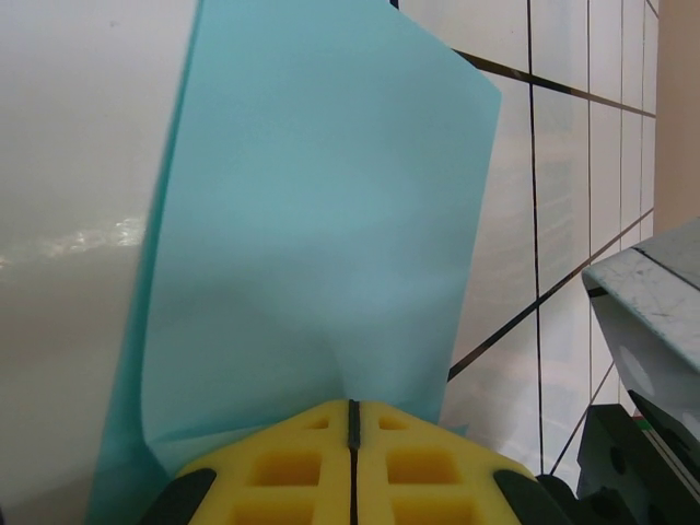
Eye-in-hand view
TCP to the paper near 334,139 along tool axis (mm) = 31
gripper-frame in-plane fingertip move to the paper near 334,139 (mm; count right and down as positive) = -5, -54
